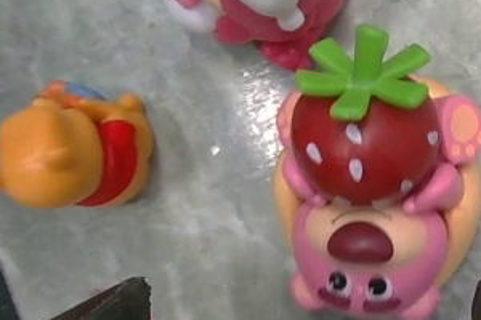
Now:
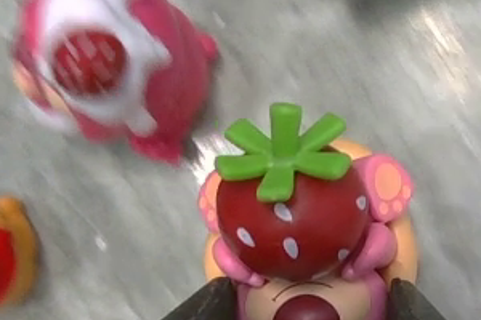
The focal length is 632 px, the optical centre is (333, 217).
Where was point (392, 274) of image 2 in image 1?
moved
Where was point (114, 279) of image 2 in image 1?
[225, 186]
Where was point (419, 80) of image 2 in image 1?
out of view
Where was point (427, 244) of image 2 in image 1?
out of view
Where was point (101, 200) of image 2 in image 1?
[220, 106]
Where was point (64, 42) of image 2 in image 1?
out of view
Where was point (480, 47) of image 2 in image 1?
out of view
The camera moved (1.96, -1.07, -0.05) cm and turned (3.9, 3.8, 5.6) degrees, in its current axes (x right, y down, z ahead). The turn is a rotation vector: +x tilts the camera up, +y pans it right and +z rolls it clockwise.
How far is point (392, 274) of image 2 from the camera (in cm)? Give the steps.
Match in image 1: it moved, so can't triangulate
Estimated depth ≈ 14.5 cm
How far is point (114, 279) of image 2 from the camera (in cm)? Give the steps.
Match in image 1: (225, 186)
Lens distortion: small
With the camera's turn undone = (225, 186) rotated by (-3.9, -3.8, -5.6) degrees = (181, 242)
Shift in x = 181 - 114 = 67 px
Pixels from centre = 181 - 333 = -152 px
Depth = (focal length × move right - pixels from centre × move ahead) / shift = (632 × 1.96 - (-152) × (-0.05)) / 67 = (1238.72 - 7.6) / 67 = 1231.12 / 67 = 18.4 cm
